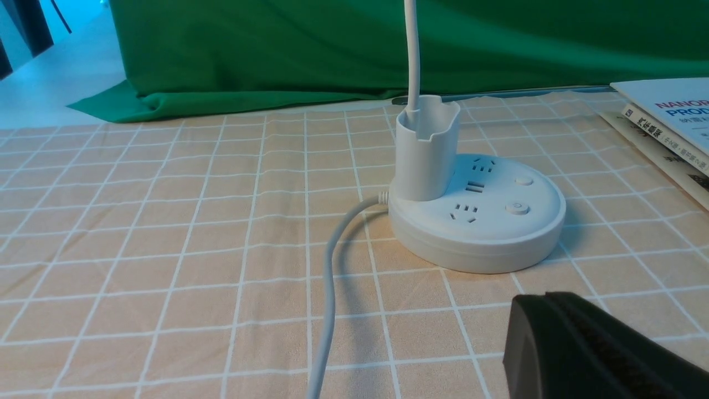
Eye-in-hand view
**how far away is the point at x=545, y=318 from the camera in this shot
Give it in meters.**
Somewhere near 0.103 m.

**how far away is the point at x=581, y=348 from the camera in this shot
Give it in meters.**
Somewhere near 0.095 m.

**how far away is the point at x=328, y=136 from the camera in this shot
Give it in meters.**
Somewhere near 0.548 m.

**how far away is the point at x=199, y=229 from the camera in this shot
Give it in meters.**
Somewhere near 0.413 m.

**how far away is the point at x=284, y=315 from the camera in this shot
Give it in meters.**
Somewhere near 0.329 m.

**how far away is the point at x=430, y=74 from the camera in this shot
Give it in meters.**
Somewhere near 0.624 m.

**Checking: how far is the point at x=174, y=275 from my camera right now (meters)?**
0.367 m.

